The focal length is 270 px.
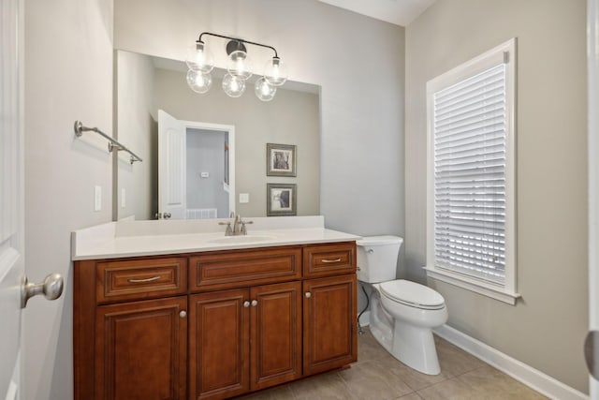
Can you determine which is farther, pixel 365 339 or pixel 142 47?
pixel 365 339

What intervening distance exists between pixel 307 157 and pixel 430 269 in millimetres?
1430

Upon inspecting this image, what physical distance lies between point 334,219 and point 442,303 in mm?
977

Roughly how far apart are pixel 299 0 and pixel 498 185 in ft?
6.75

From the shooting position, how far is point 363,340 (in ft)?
7.36

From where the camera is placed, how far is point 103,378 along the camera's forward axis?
1211mm

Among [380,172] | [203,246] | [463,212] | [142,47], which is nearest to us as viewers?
[203,246]

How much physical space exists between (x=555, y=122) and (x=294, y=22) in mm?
1896

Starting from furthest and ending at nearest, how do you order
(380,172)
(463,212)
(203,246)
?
(380,172) > (463,212) > (203,246)

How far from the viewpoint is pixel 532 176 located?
1.69 m

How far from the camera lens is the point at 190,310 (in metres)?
1.36

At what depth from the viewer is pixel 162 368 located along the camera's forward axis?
4.31ft

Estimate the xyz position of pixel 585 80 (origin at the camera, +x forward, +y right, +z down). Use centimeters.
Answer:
(146, 152, -64)

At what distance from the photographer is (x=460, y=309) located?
6.98ft

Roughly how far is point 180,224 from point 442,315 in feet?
5.97

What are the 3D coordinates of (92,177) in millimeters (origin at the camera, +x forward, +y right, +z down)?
(1360, -1029, -112)

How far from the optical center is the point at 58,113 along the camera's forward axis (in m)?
1.02

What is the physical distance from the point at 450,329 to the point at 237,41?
273 cm

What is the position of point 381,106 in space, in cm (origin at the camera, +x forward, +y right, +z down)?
(254, 76, -87)

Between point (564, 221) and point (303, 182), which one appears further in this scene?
point (303, 182)

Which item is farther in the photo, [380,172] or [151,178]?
[380,172]

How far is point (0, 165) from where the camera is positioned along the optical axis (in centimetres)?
40

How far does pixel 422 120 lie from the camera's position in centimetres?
248
